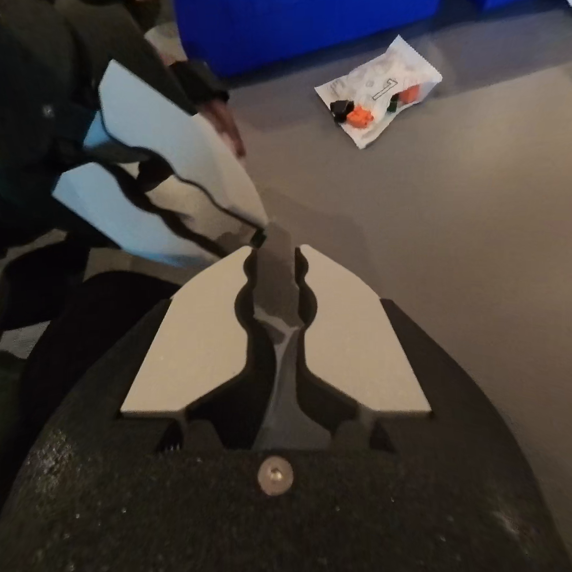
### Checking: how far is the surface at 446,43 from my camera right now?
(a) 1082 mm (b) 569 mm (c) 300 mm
(c)

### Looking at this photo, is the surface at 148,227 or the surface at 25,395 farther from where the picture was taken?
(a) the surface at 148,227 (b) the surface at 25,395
(b)

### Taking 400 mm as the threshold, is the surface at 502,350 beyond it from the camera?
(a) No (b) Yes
(a)

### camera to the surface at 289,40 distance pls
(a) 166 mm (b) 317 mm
(b)

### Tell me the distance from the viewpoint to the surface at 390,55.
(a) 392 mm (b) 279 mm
(b)

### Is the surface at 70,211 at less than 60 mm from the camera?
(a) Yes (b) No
(b)

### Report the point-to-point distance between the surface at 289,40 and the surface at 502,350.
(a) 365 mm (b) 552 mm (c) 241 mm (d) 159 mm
(a)

